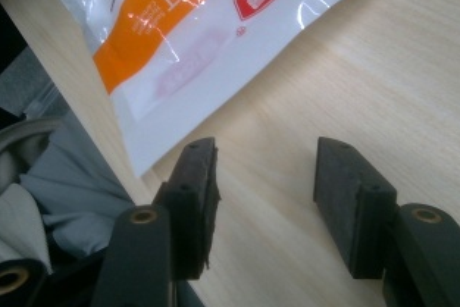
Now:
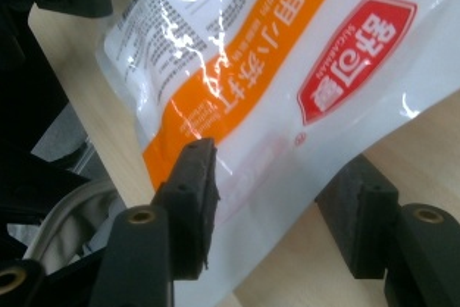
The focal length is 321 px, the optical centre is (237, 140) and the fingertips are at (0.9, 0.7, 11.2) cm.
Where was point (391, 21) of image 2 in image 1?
out of view
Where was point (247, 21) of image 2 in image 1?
out of view
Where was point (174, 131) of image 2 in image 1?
[126, 31]
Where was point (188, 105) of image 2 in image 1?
[138, 6]
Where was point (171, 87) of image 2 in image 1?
out of view
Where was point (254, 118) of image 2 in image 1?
[196, 15]
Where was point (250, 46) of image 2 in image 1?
out of view
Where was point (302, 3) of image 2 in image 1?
out of view
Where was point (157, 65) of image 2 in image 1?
out of view
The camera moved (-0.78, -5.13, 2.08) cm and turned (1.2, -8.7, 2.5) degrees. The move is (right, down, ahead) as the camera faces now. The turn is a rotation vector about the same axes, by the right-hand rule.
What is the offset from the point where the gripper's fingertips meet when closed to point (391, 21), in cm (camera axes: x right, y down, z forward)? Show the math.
Same point in image 1: out of view, so can't triangulate
Depth ≈ 9.9 cm
Right of the camera = (x − centre x) × depth ÷ focal length = (391 − 237) × 9.9 ÷ 321 = 4.7 cm
Down from the camera = (y − centre y) × depth ÷ focal length = (21 − 140) × 9.9 ÷ 321 = -3.7 cm
Offset = (right, down, depth) − fingertips = (4.7, -3.7, 9.9) − (0.9, 0.7, 11.2) = (3.8, -4.4, -1.3) cm
Between the fingers? no
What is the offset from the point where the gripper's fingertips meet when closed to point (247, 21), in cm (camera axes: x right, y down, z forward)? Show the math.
Same point in image 1: out of view, so can't triangulate
Depth ≈ 14.5 cm
Right of the camera = (x − centre x) × depth ÷ focal length = (247 − 237) × 14.5 ÷ 321 = 0.5 cm
Down from the camera = (y − centre y) × depth ÷ focal length = (21 − 140) × 14.5 ÷ 321 = -5.4 cm
Offset = (right, down, depth) − fingertips = (0.5, -5.4, 14.5) − (0.9, 0.7, 11.2) = (-0.4, -6.1, 3.3) cm
Between the fingers? no
